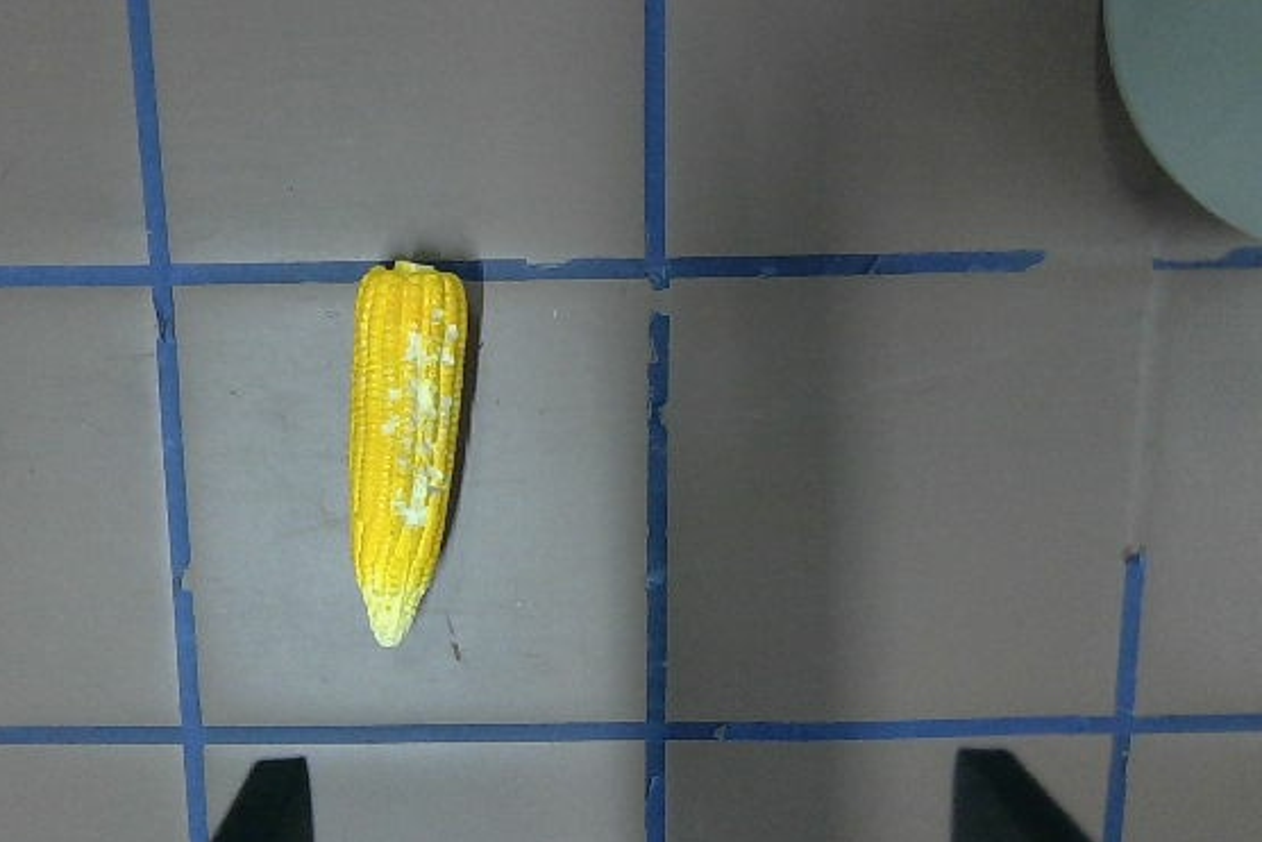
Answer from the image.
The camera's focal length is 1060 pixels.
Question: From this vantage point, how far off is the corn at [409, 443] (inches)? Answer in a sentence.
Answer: In camera coordinates, the corn at [409, 443] has a depth of 19 inches.

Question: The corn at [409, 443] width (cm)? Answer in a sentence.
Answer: Side to side, the width of the corn at [409, 443] is about 5 centimetres.

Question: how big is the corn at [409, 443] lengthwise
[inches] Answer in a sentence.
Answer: The physical length of the corn at [409, 443] comes to roughly 7 inches.

